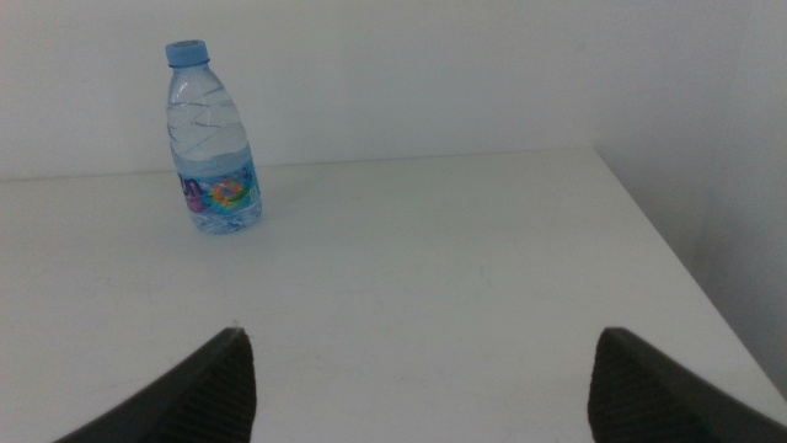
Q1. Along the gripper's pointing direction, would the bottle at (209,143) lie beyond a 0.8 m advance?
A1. no

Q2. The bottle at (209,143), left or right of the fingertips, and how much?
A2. 0.164 m left.

